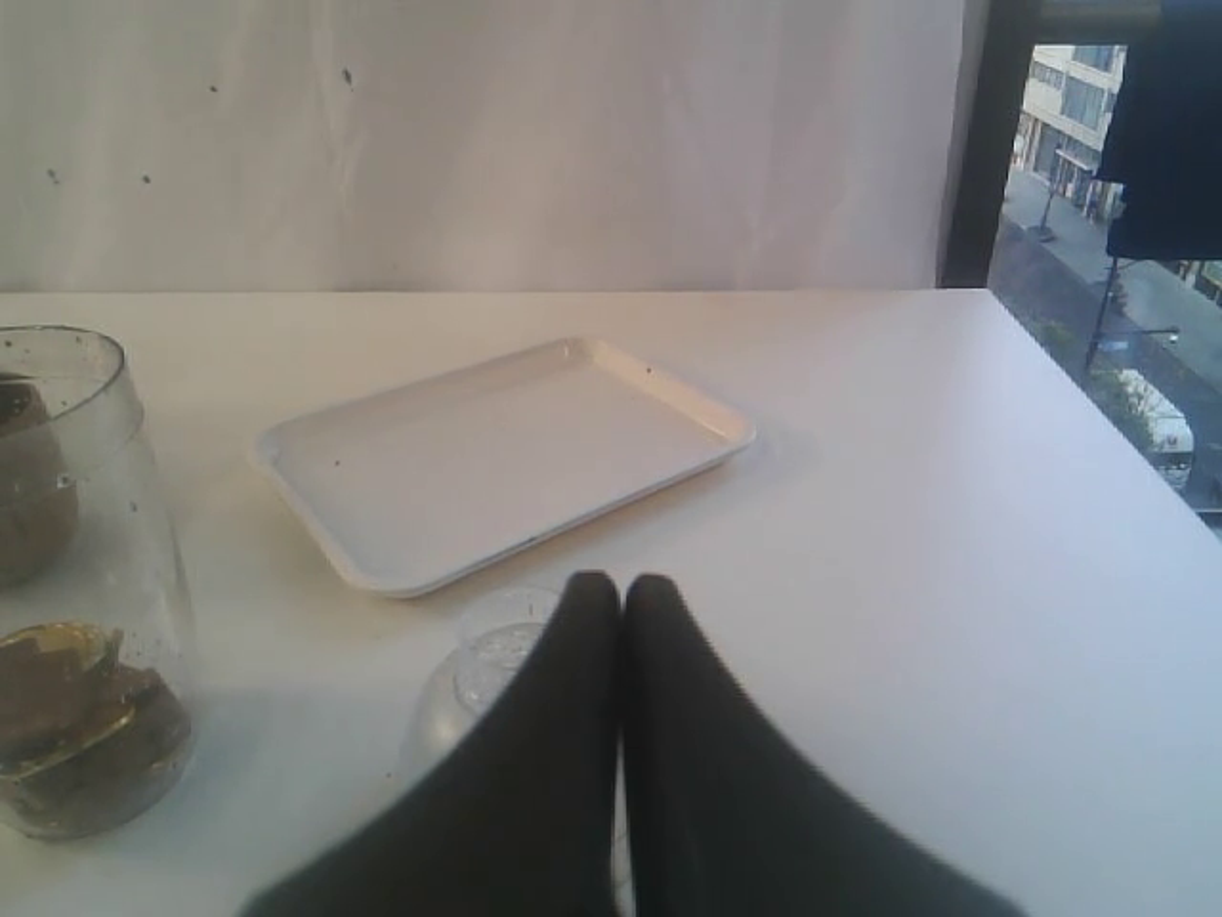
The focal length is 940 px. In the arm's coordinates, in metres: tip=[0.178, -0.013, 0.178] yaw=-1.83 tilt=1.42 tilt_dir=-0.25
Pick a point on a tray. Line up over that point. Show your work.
Tray: pixel (422, 482)
Where the gripper would land: below the picture
Gap right in the picture: about -0.105 m
Gap up in the picture: about 0.331 m
Picture right, in the arm's axes = (cos(yaw), sin(yaw)) = (cos(-1.83), sin(-1.83)) = (-0.256, -0.967)
Picture up, in the arm's axes = (-sin(yaw), cos(yaw)) = (0.967, -0.256)
Move = gap right * picture right + gap up * picture up = -0.105 * (-0.256, -0.967) + 0.331 * (0.967, -0.256) = (0.347, 0.017) m
Goal = tip + move = (0.178, -0.013) + (0.347, 0.017) = (0.525, 0.004) m
Length of the move = sqrt(0.347^2 + 0.017^2) = 0.347 m
Lined up before the move (within 0.02 m)? 0.347 >= 0.02, so no
